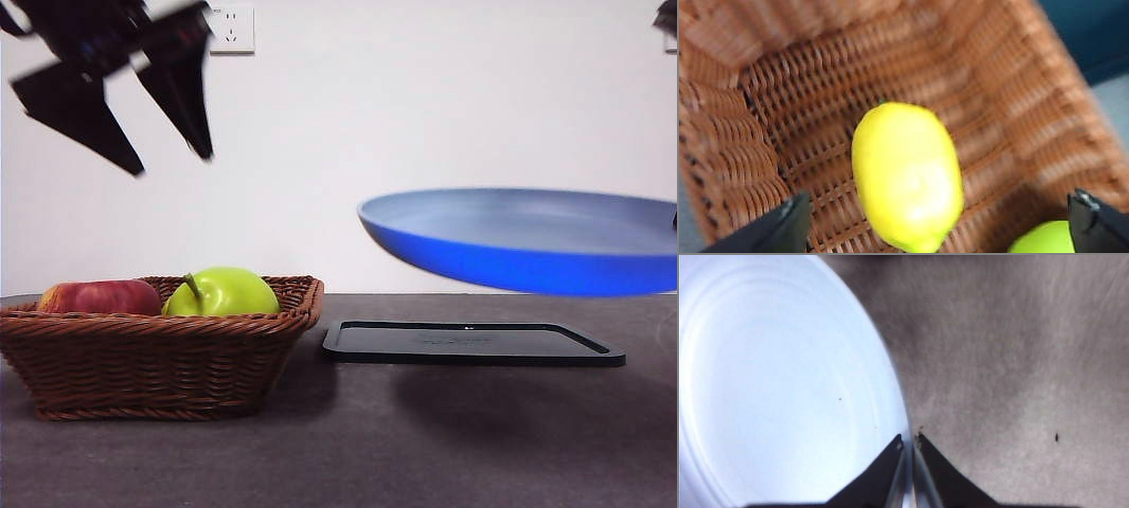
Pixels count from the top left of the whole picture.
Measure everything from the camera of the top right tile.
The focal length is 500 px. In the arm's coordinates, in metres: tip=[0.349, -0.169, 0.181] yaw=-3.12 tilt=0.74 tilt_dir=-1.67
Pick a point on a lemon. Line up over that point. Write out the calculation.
Lemon: pixel (907, 178)
Going straight down, the gripper lands at: (915, 251)
Offset right in the image ≈ -0.005 m
Offset up in the image ≈ 0.032 m
Image right, in the arm's axes = (cos(yaw), sin(yaw)) = (cos(-3.12), sin(-3.12)) = (-1.000, -0.022)
Image up, in the arm's axes = (-sin(yaw), cos(yaw)) = (0.022, -1.000)
Move = offset right · image right + offset up · image up = -0.005 · (-1.000, -0.022) + 0.032 · (0.022, -1.000) = (0.006, -0.032) m
Target = tip + move = (0.349, -0.169) + (0.006, -0.032) = (0.355, -0.201) m
Distance to move = √(0.006² + (-0.032)²) = 0.033 m
Already lined up (within 0.02 m)? 0.033 ≥ 0.02, so no
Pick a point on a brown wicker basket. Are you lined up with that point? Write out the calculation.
Brown wicker basket: pixel (834, 6)
Going straight down, the gripper lands at: (915, 251)
Offset right in the image ≈ -0.051 m
Offset up in the image ≈ 0.146 m
Image right, in the arm's axes = (cos(yaw), sin(yaw)) = (cos(-3.12), sin(-3.12)) = (-1.000, -0.022)
Image up, in the arm's axes = (-sin(yaw), cos(yaw)) = (0.022, -1.000)
Move = offset right · image right + offset up · image up = -0.051 · (-1.000, -0.022) + 0.146 · (0.022, -1.000) = (0.054, -0.145) m
Target = tip + move = (0.349, -0.169) + (0.054, -0.145) = (0.403, -0.314) m
Distance to move = √(0.054² + (-0.145)²) = 0.155 m
Lined up (within 0.02 m)? 0.155 ≥ 0.02, so no
